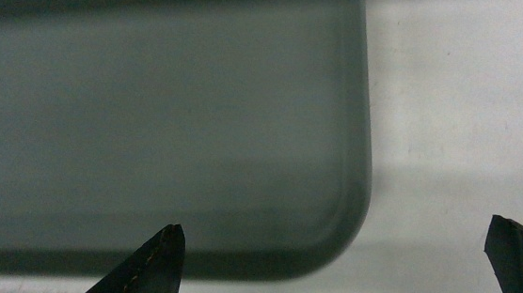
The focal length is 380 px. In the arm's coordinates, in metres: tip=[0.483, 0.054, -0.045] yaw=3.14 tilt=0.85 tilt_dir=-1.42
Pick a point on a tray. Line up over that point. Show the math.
Tray: pixel (181, 105)
Where the gripper would land: (343, 244)
Error right in the image ~ -0.069 m
Error up in the image ~ 0.058 m
Image right, in the arm's axes = (cos(yaw), sin(yaw)) = (cos(3.14), sin(3.14)) = (-1.000, 0.002)
Image up, in the arm's axes = (-sin(yaw), cos(yaw)) = (-0.002, -1.000)
Move = error right * image right + error up * image up = -0.069 * (-1.000, 0.002) + 0.058 * (-0.002, -1.000) = (0.069, -0.058) m
Goal = tip + move = (0.483, 0.054) + (0.069, -0.058) = (0.552, -0.004) m
Length of the move = sqrt(0.069**2 + (-0.058)**2) = 0.090 m
Lined up to begin with (within 0.02 m)? 0.090 >= 0.02, so no
